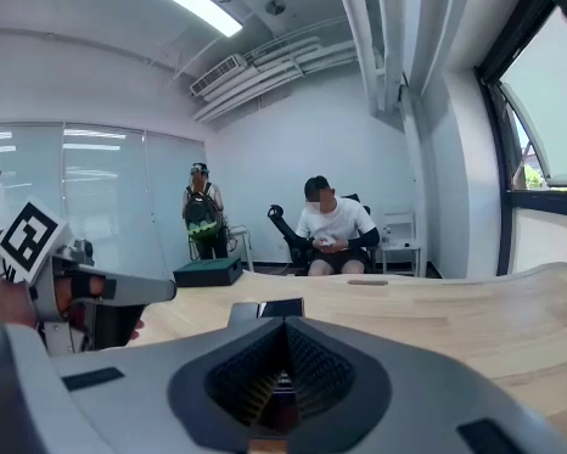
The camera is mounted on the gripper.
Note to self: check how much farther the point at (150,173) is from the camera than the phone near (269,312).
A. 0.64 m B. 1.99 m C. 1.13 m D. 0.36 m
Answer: B. 1.99 m
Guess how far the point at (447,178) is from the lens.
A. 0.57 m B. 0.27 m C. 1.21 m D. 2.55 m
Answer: C. 1.21 m
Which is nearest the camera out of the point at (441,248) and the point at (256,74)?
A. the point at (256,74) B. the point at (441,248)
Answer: B. the point at (441,248)
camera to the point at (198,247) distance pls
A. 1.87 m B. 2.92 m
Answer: A. 1.87 m
